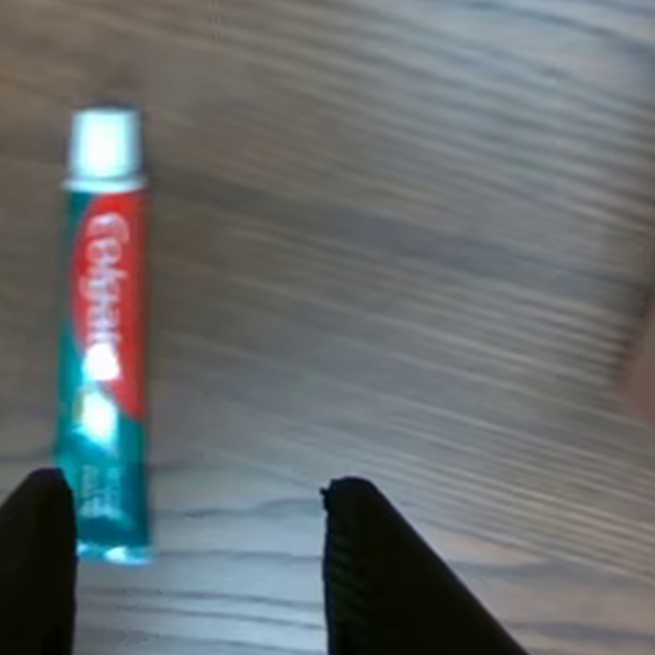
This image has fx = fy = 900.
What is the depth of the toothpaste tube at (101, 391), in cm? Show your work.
Physical size: about 14.1 cm
Edges: (97, 108), (104, 559)
Apparent size = sqrt((104 - 97)^2 + (559 - 108)^2) = 451 px
Distance from the camera = focal length * physical size / apparent size = 900 * 14.1 / 451 = 28.1 cm
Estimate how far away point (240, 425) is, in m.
0.28
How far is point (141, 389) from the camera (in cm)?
27.3
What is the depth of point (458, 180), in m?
0.26
